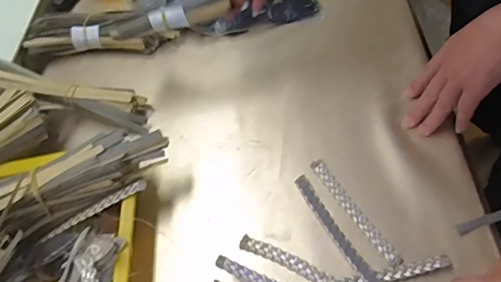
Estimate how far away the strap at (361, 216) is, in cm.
47.4
